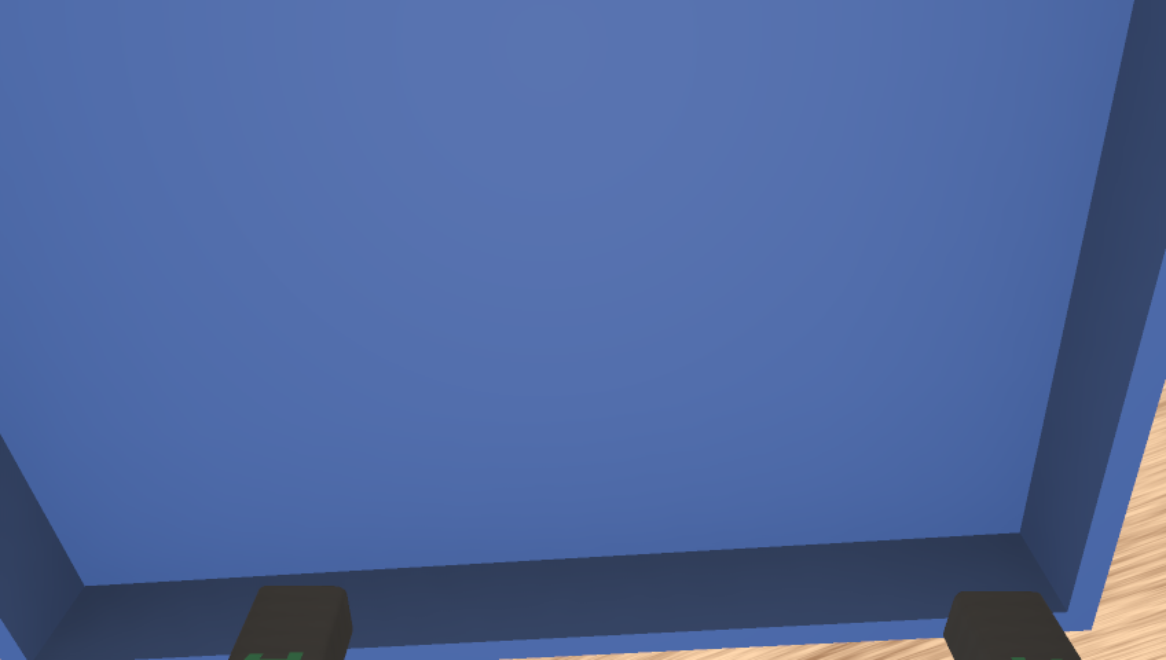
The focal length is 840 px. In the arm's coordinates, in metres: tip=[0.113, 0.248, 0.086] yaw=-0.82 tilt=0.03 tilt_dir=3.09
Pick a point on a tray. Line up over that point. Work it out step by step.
Tray: pixel (571, 316)
Going straight down, the gripper lands at: (636, 393)
Gap right in the image: about -0.012 m
Gap up in the image: about 0.017 m
Image right, in the arm's axes = (cos(yaw), sin(yaw)) = (cos(-0.82), sin(-0.82)) = (0.682, -0.731)
Image up, in the arm's axes = (-sin(yaw), cos(yaw)) = (0.731, 0.682)
Move = gap right * image right + gap up * image up = -0.012 * (0.682, -0.731) + 0.017 * (0.731, 0.682) = (0.004, 0.020) m
Goal = tip + move = (0.113, 0.248) + (0.004, 0.020) = (0.117, 0.268) m
Distance to move = sqrt(0.004^2 + 0.020^2) = 0.02040 m
Lined up already (within 0.02 m)? 0.02040 >= 0.02, so no
